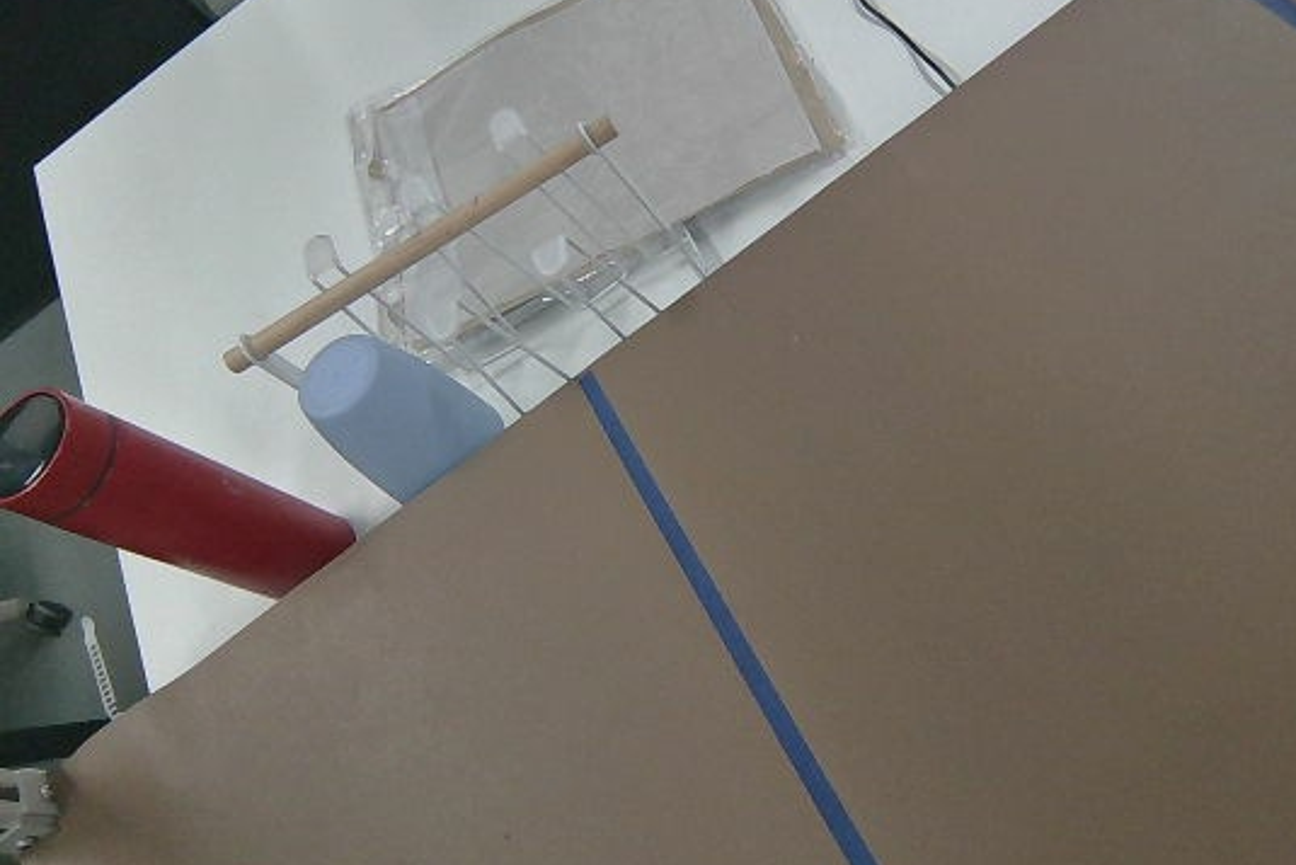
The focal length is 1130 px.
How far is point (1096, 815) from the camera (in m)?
0.443
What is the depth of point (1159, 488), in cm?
48.8
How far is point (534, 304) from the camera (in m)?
0.764
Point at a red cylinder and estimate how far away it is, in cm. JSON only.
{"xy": [88, 473], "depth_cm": 56.4}
